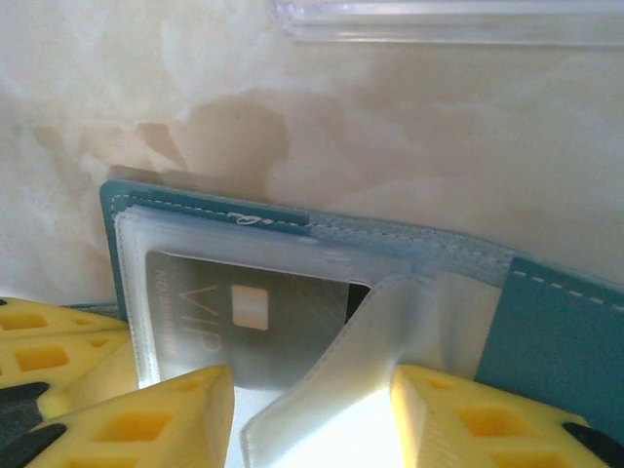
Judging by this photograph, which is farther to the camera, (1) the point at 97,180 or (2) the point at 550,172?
(1) the point at 97,180

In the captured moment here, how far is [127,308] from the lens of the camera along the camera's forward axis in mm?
104

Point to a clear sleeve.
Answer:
[327, 404]

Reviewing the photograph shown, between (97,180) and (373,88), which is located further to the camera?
(97,180)

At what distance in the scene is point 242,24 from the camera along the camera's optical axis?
7.7 cm

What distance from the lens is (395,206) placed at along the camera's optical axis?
0.08 m

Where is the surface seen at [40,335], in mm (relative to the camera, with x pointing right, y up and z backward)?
(-69, -25, -96)

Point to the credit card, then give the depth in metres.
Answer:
[249, 312], 0.090 metres

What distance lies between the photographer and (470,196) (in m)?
0.07

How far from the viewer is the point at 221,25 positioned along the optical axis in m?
0.08

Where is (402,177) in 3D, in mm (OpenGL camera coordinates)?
(18, 12, -78)

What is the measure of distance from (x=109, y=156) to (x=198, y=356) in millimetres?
57

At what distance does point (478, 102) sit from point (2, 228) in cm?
14.6

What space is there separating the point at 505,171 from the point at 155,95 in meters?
0.08

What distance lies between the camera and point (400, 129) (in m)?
0.07

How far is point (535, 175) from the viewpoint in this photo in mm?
70

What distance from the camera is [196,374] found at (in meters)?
0.08

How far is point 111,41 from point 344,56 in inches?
2.18
